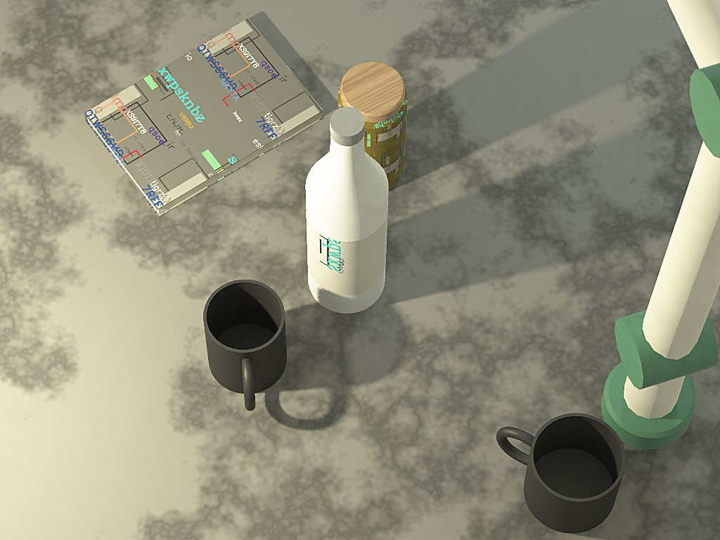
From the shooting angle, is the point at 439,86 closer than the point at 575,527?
No

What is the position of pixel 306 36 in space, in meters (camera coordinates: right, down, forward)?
(-0.056, -0.245, 2.347)

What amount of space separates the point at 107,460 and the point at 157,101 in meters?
0.389

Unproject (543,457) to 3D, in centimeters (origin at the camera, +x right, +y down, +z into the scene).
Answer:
(17.4, 17.8, 212.7)

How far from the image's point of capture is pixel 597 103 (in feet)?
7.586

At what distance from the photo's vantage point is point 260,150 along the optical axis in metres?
2.274

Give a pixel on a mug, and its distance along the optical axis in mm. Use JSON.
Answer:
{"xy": [245, 337], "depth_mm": 2182}

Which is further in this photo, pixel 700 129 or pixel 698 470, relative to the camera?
pixel 698 470

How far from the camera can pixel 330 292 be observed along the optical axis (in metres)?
2.166

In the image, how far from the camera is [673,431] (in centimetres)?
211.0

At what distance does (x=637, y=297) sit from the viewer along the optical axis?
2210 millimetres

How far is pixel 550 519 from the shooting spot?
81.90 inches

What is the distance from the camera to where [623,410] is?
2.116 m

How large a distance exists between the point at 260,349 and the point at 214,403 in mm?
105

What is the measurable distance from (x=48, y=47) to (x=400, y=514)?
63.1 cm

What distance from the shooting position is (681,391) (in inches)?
83.68

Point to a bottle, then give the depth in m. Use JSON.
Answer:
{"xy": [346, 220], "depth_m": 2.032}

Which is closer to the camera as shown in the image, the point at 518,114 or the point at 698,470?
the point at 698,470

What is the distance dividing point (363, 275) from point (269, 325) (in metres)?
0.112
